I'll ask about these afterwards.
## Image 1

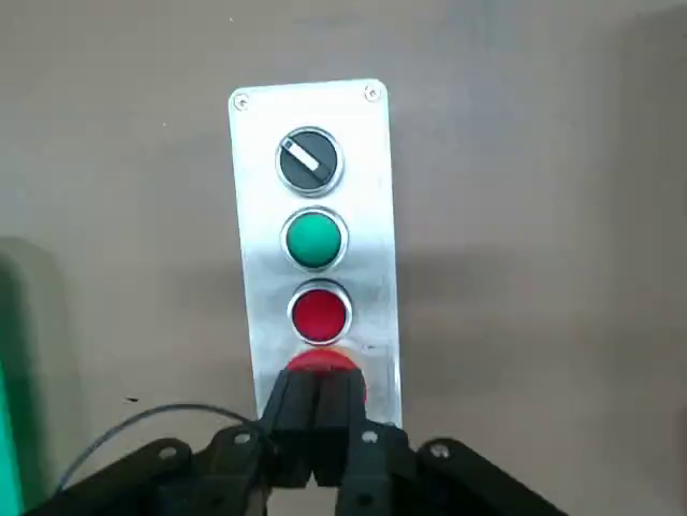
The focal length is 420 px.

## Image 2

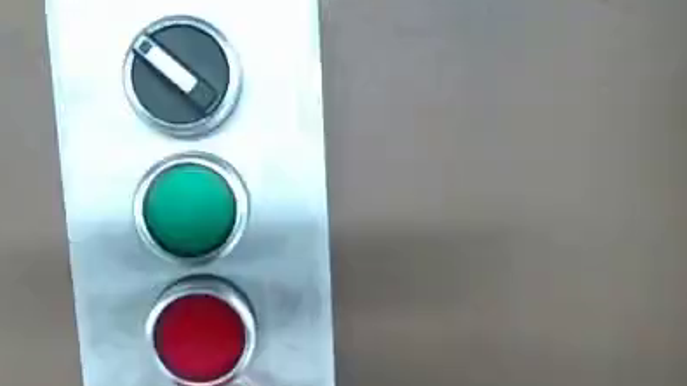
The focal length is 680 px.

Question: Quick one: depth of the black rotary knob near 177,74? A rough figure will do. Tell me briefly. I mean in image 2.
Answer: Roughly 6 inches.

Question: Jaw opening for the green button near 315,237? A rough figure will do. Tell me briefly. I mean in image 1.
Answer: Probably around 1 inch.

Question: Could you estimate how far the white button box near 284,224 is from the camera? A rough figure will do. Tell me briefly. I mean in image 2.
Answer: Roughly 7 inches.

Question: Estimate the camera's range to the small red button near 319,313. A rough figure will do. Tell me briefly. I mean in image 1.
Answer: Depth: 7 inches.

